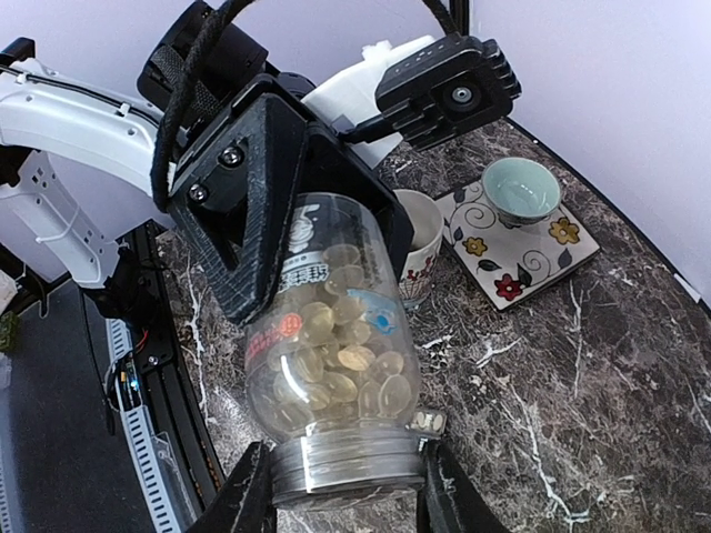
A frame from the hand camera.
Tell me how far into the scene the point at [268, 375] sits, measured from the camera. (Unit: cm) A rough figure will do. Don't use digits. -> Nine centimetres.
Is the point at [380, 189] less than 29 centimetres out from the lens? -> Yes.
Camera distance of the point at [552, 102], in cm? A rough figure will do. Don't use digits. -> Fifty-seven centimetres.
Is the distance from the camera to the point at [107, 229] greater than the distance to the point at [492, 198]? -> Yes.
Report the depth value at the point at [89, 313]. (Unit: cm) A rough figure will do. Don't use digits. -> Fifty-eight centimetres.
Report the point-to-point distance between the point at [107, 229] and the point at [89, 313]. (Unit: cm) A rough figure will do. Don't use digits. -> Eighteen centimetres.
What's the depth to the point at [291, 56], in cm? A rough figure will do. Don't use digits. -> Fifty-eight centimetres.
